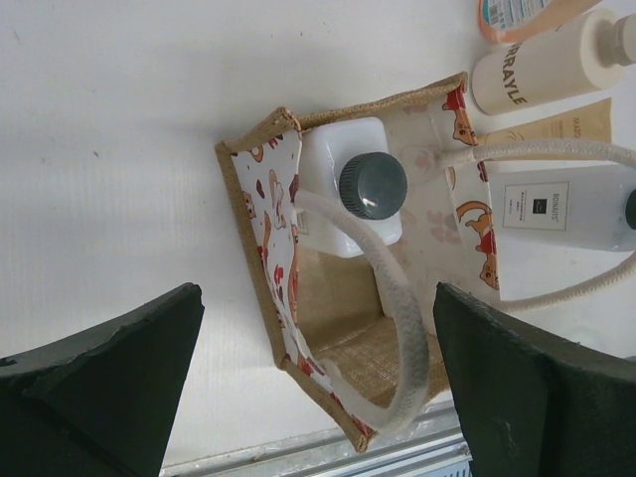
The distance from the camera to the dark grey cap at 372,183 is 19.8 centimetres.
The side of the gripper that the white loop handle at 390,419 is on is the right.
From the viewpoint of this photo, the white loop handle at 390,419 is 14.2 centimetres away.
Compared with the jaws, the white bottle at 579,59 is off to the right.
Projected onto the approach axis, the distance from the fingertips to the cream bottle at 581,208 comes to 17.0 centimetres.
The side offset from the fingertips to the dark grey cap at 372,183 works out to 2.6 centimetres to the right.
